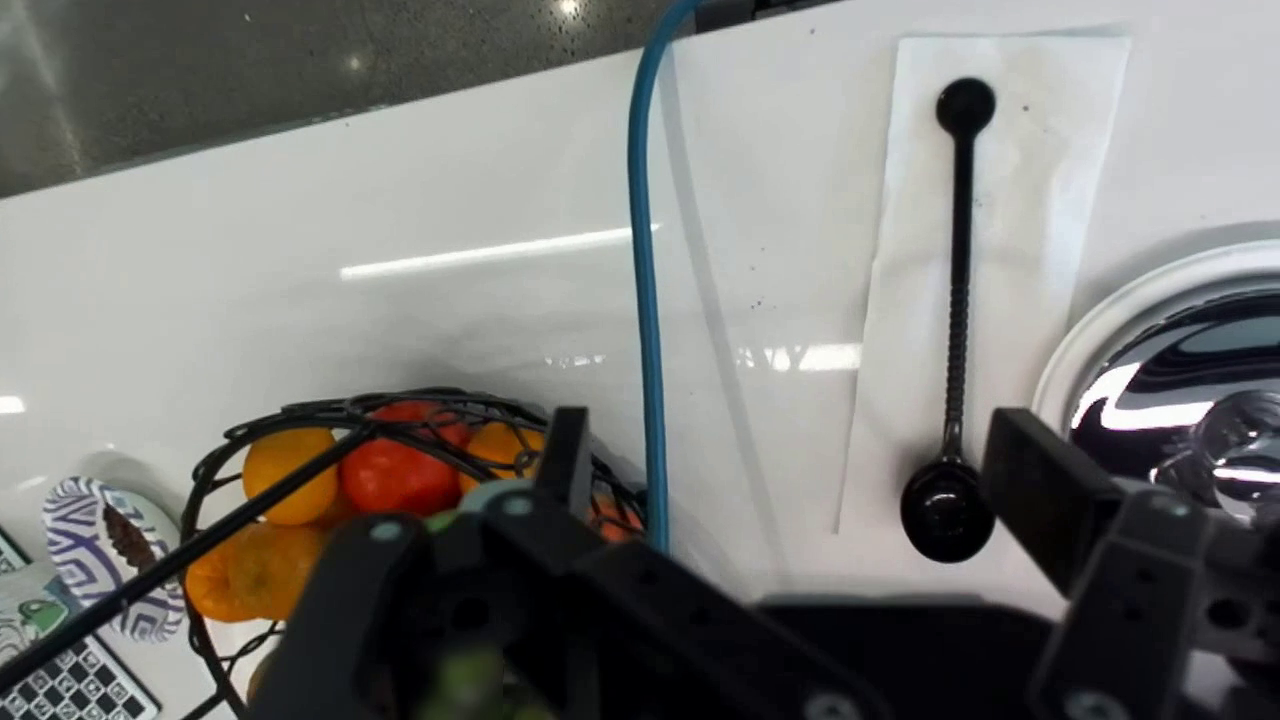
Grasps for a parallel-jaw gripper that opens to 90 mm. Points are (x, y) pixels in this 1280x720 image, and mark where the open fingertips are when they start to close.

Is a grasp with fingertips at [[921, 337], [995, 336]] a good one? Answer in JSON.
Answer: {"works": true}

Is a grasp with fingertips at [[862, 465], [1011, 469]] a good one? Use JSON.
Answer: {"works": true}

